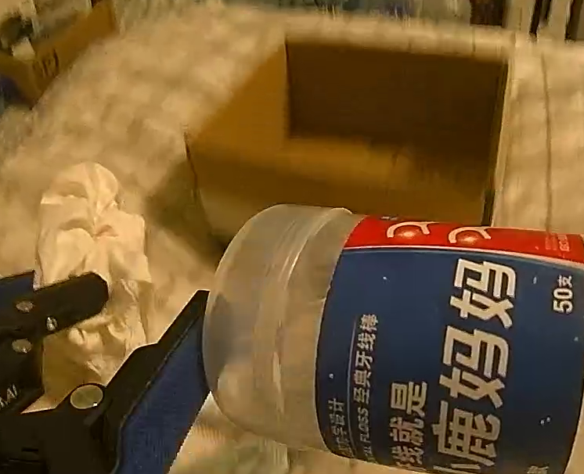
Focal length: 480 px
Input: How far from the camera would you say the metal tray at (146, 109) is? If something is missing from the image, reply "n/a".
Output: n/a
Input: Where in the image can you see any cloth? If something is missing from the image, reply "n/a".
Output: (90, 226)
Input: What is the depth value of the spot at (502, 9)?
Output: 185.2 cm.
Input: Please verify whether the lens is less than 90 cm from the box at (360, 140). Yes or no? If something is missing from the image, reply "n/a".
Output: Yes.
